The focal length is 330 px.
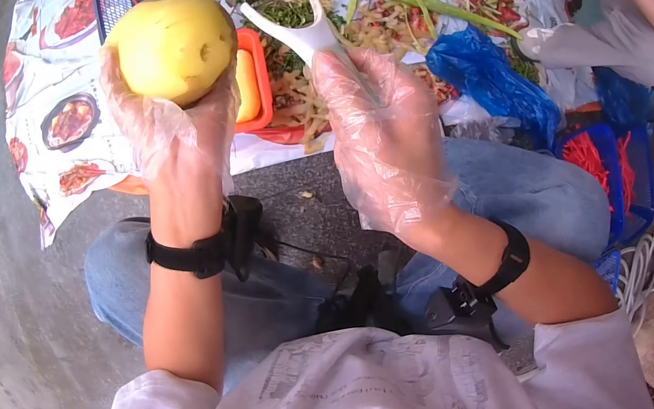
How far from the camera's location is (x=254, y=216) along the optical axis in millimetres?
302

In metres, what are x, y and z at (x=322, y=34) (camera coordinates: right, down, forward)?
(-0.001, -0.115, 0.201)

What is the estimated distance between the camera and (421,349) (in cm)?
34.1

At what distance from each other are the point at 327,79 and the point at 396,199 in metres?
0.084

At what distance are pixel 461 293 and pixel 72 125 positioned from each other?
98.3 cm

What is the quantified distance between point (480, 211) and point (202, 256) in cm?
29.8

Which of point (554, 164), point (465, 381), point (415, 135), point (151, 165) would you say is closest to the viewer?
point (415, 135)

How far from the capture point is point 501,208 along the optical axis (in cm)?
32.5

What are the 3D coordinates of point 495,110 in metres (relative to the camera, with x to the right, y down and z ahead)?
(0.425, -0.237, 0.720)

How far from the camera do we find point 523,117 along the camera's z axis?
27.54 inches

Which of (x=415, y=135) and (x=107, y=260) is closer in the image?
(x=415, y=135)

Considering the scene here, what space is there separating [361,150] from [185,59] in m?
0.138

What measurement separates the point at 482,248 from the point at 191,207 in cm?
21.6

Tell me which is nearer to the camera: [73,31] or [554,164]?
[554,164]

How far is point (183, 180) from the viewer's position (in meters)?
0.227

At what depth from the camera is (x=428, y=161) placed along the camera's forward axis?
196 millimetres

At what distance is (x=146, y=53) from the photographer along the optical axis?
0.198m

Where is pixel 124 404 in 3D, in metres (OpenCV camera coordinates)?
(-0.192, 0.192, 0.226)

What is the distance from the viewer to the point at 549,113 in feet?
2.057

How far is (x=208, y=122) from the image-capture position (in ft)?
0.762

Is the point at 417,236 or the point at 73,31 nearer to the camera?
the point at 417,236

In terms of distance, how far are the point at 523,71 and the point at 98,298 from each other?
0.997 m

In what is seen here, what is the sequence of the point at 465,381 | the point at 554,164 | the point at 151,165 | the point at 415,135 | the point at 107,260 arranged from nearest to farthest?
the point at 415,135, the point at 151,165, the point at 465,381, the point at 107,260, the point at 554,164
